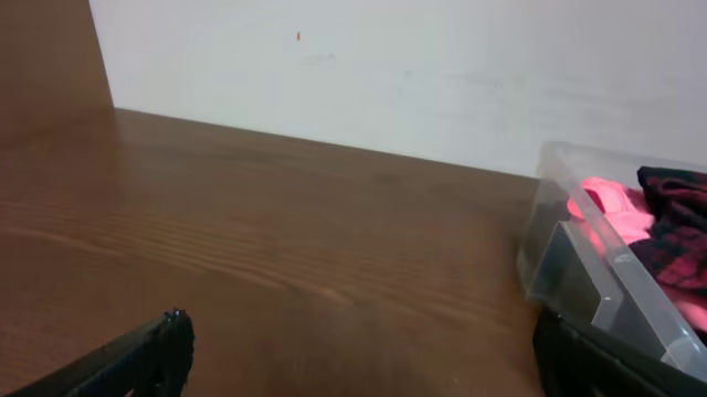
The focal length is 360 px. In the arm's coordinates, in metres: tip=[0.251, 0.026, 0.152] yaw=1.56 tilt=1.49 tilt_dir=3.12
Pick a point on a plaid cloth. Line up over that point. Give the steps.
Plaid cloth: pixel (671, 254)
Going straight down, the gripper lands: below the picture
Offset right in the picture ≈ 0.217 m
Offset up in the picture ≈ 0.120 m
Picture right, in the arm's axes = (cos(yaw), sin(yaw)) = (cos(1.56), sin(1.56)) = (0.011, 1.000)
Picture up, in the arm's axes = (-sin(yaw), cos(yaw)) = (-1.000, 0.011)
Move = offset right × picture right + offset up × picture up = 0.217 × (0.011, 1.000) + 0.120 × (-1.000, 0.011) = (-0.118, 0.218) m
Target = tip + move = (0.251, 0.026) + (-0.118, 0.218) = (0.133, 0.244) m
Length of the move = √((-0.118)² + 0.218²) = 0.248 m
Lined up to begin with (within 0.02 m)? 0.248 ≥ 0.02, so no
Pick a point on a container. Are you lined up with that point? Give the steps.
Container: pixel (592, 257)
Going straight down, the gripper lands: below the picture
Offset right in the picture ≈ 0.156 m
Offset up in the picture ≈ 0.109 m
Picture right, in the arm's axes = (cos(yaw), sin(yaw)) = (cos(1.56), sin(1.56)) = (0.011, 1.000)
Picture up, in the arm's axes = (-sin(yaw), cos(yaw)) = (-1.000, 0.011)
Move = offset right × picture right + offset up × picture up = 0.156 × (0.011, 1.000) + 0.109 × (-1.000, 0.011) = (-0.107, 0.157) m
Target = tip + move = (0.251, 0.026) + (-0.107, 0.157) = (0.144, 0.183) m
Length of the move = √((-0.107)² + 0.157²) = 0.190 m
Lined up (within 0.02 m)? 0.190 ≥ 0.02, so no
